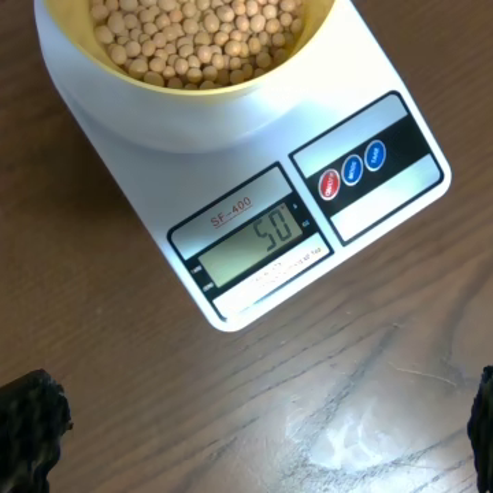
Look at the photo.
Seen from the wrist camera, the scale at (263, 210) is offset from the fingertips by 0.4 centimeters left.
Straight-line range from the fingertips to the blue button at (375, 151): 16.7 centimeters.
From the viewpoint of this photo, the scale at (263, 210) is 22.3 centimeters away.
